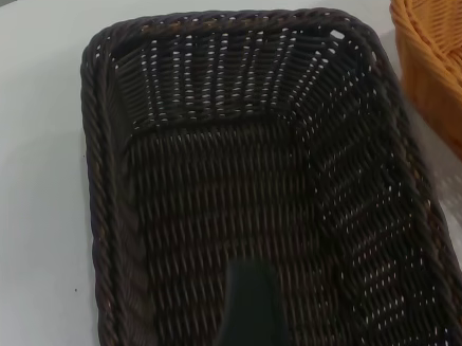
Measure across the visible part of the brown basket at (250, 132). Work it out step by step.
True size ≈ 20.4 cm
Edge pixels: (92, 227), (435, 202)
Apparent size = sqrt((435 - 92)^2 + (227 - 202)^2) = 344 px
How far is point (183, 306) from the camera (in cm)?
44.5
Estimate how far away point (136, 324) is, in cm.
39.4
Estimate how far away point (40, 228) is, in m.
0.487
